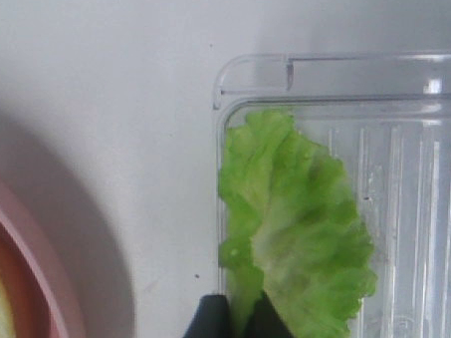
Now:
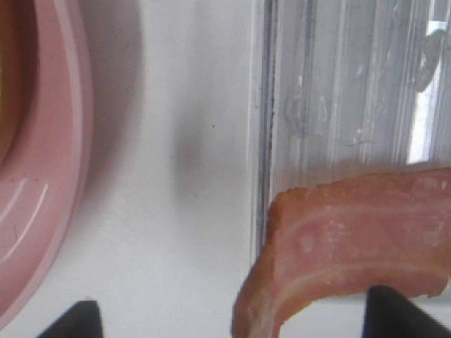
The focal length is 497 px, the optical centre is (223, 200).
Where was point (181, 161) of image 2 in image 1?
out of view
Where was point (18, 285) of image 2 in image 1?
out of view
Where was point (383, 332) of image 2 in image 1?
on the gripper
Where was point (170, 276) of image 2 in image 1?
out of view
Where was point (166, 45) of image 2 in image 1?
[154, 324]
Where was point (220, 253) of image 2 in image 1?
out of view
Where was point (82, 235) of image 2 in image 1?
out of view
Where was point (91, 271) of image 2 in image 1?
out of view
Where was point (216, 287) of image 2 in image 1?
out of view
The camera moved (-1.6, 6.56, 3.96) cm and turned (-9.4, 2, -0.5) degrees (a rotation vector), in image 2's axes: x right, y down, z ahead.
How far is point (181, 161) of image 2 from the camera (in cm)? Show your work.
In image 1: out of view, so can't triangulate
Depth ~ 17.4 cm
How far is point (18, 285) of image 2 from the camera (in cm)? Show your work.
In image 1: out of view, so can't triangulate
Depth ~ 16.7 cm
